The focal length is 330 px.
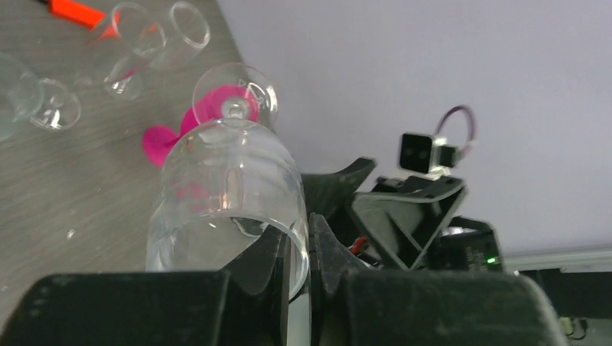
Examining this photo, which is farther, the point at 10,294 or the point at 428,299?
the point at 10,294

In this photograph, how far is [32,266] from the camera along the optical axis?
36.8 cm

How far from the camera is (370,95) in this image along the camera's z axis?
739mm

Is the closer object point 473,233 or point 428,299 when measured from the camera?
point 428,299

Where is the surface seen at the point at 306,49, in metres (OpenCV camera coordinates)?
(0.001, -0.285, 0.757)

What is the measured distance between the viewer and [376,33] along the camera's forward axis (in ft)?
2.245

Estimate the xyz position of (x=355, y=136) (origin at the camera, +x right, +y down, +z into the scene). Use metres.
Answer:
(0.117, -0.087, 0.791)

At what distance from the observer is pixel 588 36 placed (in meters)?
0.553

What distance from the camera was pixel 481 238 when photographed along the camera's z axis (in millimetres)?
329

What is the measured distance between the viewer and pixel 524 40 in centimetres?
58.9

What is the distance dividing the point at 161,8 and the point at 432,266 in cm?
64.3

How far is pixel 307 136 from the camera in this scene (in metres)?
0.841

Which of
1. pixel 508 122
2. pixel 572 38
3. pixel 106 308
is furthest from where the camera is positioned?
pixel 508 122

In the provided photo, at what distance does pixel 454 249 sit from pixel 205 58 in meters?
0.599

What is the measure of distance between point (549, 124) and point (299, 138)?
20.89 inches

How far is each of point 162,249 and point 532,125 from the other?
2.372 feet

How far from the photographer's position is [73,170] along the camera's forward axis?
42.7cm

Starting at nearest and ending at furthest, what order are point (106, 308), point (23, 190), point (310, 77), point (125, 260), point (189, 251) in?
point (106, 308)
point (189, 251)
point (23, 190)
point (125, 260)
point (310, 77)

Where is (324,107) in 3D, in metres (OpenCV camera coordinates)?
(0.045, -0.157, 0.794)

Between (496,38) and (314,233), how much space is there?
658 millimetres

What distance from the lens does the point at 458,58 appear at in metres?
0.642

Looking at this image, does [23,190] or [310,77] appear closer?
[23,190]

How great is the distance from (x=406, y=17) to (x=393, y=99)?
0.539 ft
